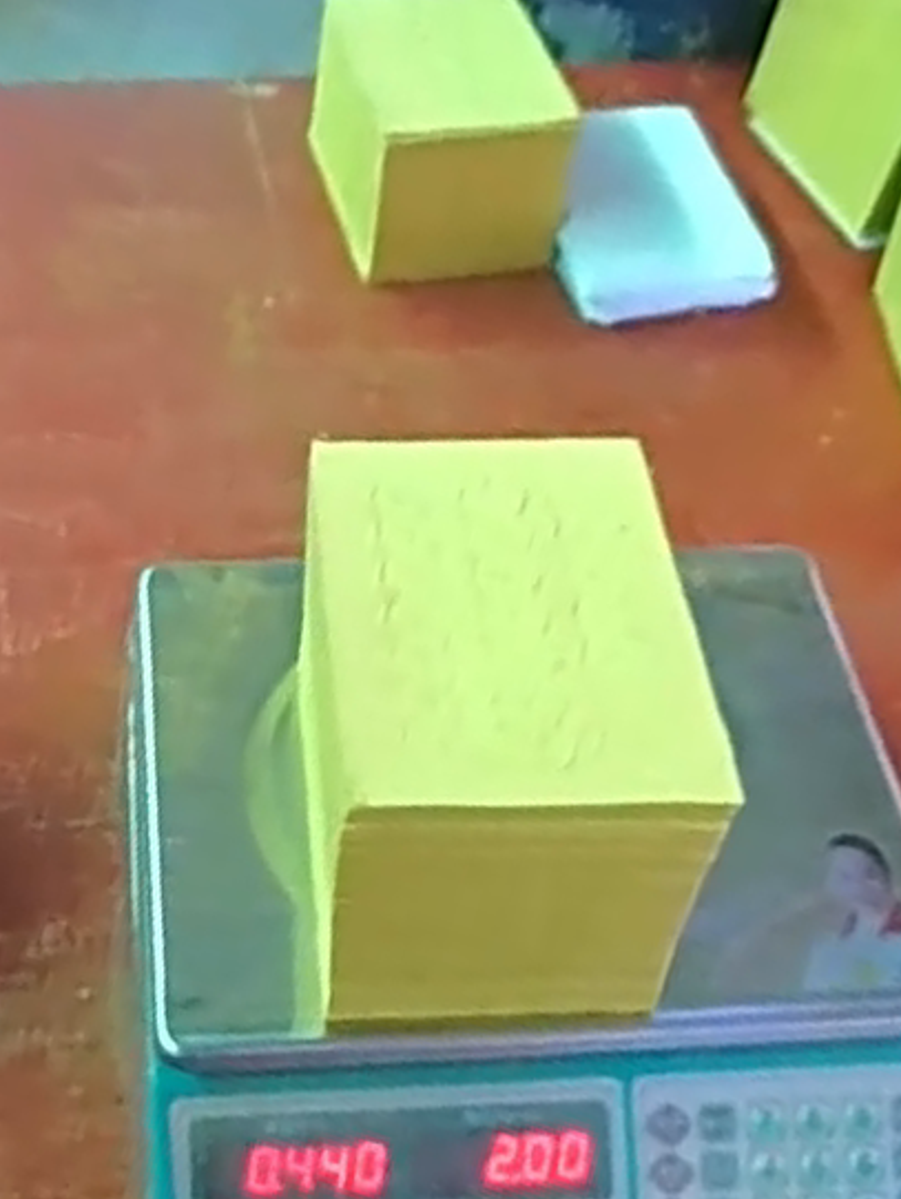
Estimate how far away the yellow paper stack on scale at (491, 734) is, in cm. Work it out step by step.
Edge pixels: (517, 439), (517, 1024)
True span ~ 20.7 cm
Span in pixels = 1024 - 439 = 585 px
Focal length ~ 1510 px
Depth = focal length * true span / span in pixels = 1510 * 20.7 / 585 = 53.4 cm
